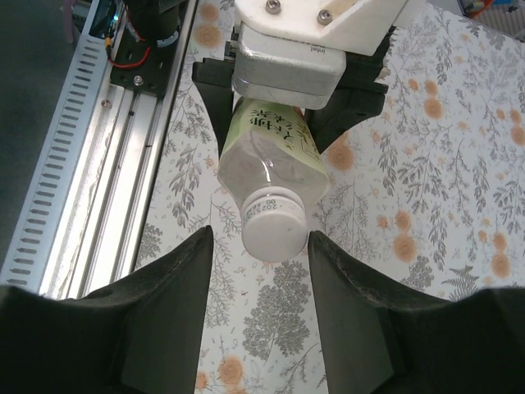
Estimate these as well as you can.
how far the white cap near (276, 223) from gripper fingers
14 millimetres

